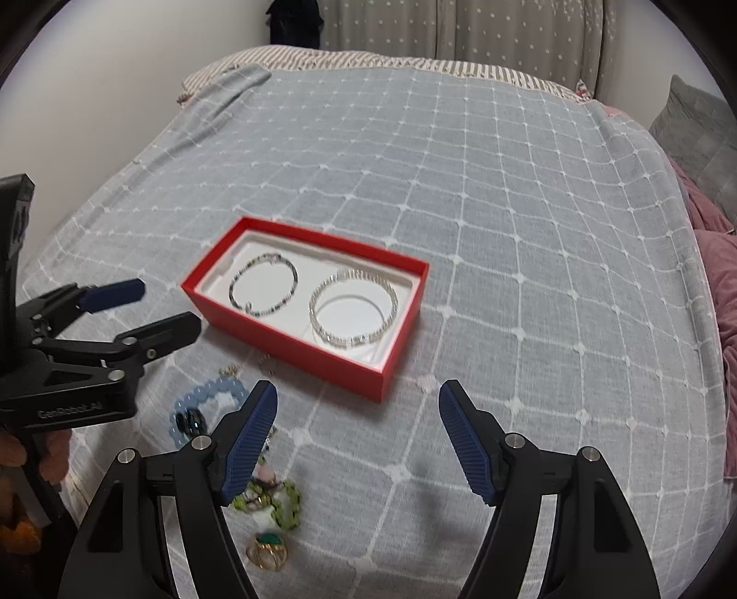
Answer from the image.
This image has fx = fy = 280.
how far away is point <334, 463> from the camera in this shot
17.2 cm
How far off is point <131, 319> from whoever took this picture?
24.7 cm
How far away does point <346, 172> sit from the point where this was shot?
39.4 cm
